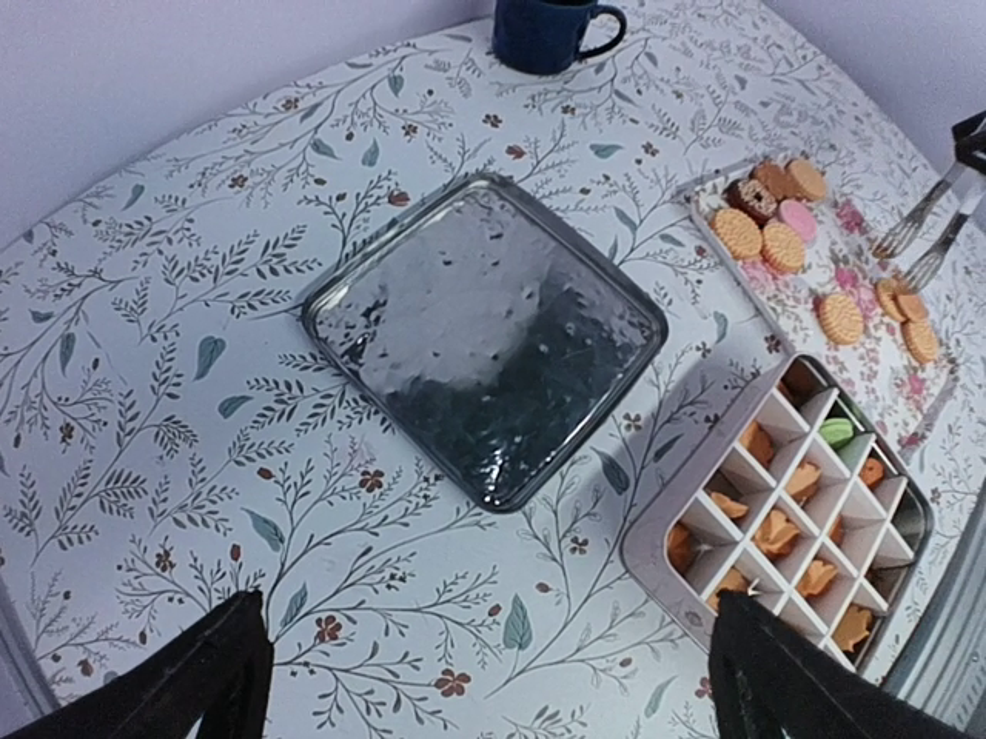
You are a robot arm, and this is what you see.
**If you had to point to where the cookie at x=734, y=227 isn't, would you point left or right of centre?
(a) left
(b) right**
a

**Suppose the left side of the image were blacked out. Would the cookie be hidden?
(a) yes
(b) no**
b

